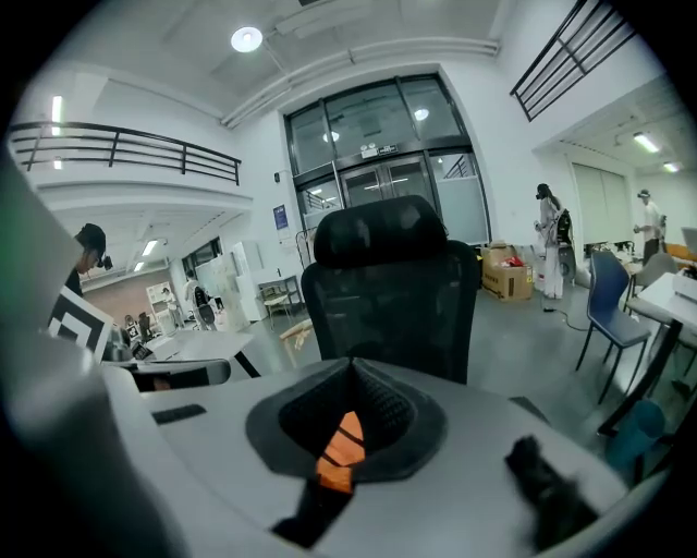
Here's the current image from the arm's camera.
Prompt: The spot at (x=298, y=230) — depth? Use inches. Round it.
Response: 121 inches.

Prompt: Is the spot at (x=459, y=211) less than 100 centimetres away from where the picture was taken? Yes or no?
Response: No.

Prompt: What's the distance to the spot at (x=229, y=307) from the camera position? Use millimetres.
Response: 3286 millimetres.

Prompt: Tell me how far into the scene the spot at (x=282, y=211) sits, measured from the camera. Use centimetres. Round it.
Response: 297 centimetres.

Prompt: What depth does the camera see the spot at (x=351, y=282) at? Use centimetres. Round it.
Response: 47 centimetres.

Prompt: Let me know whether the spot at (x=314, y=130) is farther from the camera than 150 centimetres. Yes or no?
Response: Yes.

